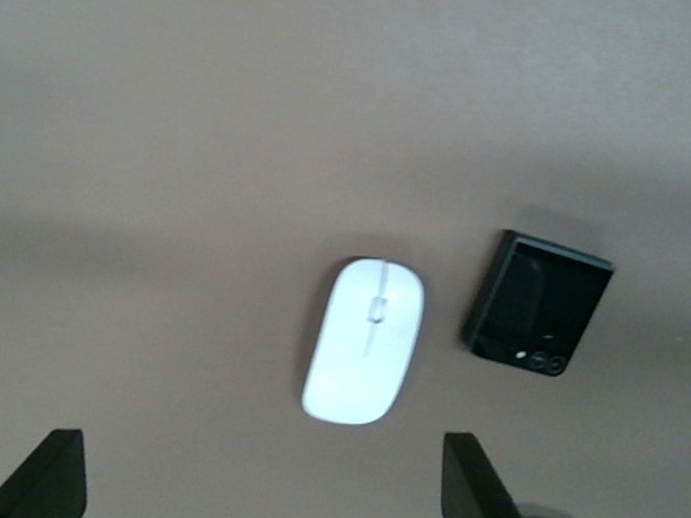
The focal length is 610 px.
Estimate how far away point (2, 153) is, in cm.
33.6
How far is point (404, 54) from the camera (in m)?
0.342
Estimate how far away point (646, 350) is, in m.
0.413
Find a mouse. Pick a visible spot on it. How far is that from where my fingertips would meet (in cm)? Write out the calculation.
Where the fingertips would meet: pixel (263, 466), depth ~ 16.4 cm
Mouse: pixel (371, 319), depth ~ 36.1 cm
Forward = object depth - fingertip depth = 36.1 - 16.4 = 19.7 cm
Right of the fingertips ~ 5.1 cm
Down from the fingertips ~ -1.3 cm
Straight-line distance = sqrt(forward**2 + right**2 + down**2) = sqrt(19.7**2 + 5.1**2 + (-1.3)**2) = 20.4 cm
